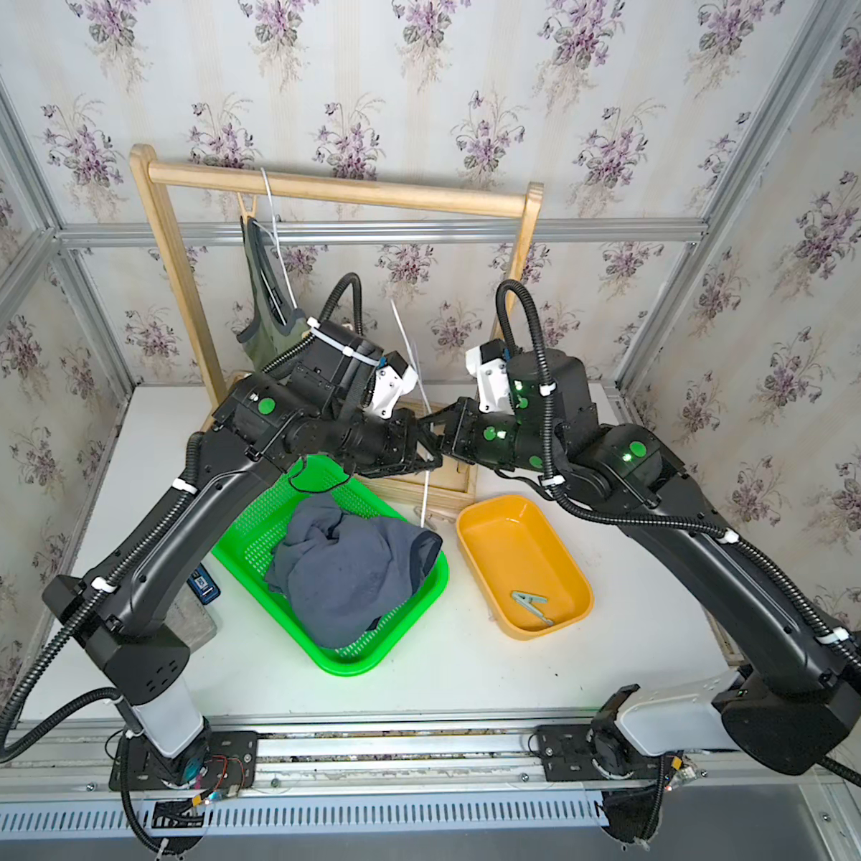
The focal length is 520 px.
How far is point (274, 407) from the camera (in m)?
0.452
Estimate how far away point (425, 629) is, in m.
0.880
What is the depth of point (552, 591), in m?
0.912
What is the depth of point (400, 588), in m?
0.818
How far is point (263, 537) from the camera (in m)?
0.974
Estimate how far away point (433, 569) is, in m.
0.857
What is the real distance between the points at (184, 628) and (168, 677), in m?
0.391
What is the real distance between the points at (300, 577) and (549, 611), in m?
0.424
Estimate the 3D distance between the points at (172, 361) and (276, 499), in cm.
46.7
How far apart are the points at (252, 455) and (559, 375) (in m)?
0.276
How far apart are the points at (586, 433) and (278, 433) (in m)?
0.291
